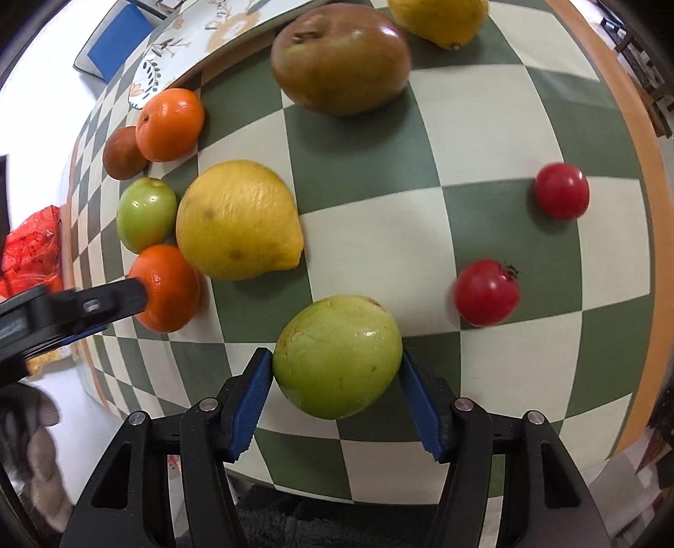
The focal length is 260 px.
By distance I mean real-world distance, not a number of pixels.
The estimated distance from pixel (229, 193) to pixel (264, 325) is 3 inches.
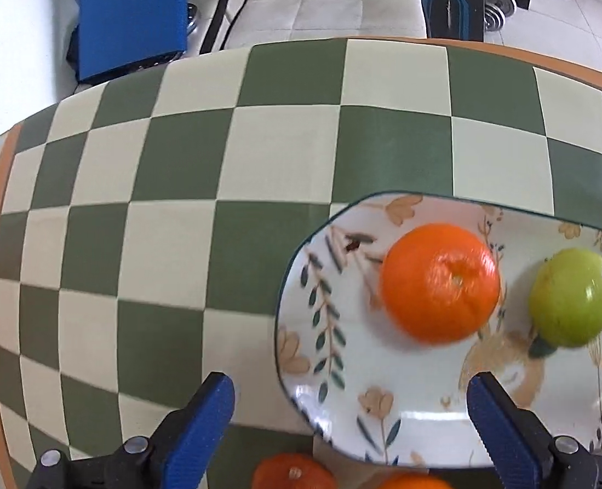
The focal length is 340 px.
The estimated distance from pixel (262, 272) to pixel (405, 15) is 26 inches.
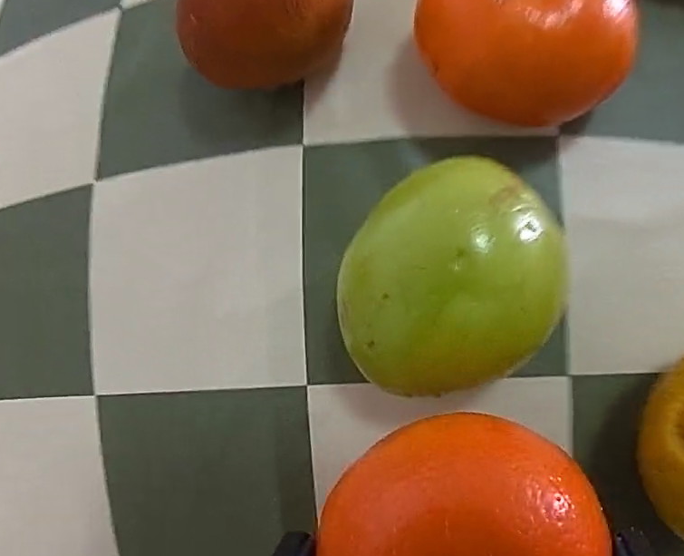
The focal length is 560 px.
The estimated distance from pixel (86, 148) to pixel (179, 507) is 6 inches.
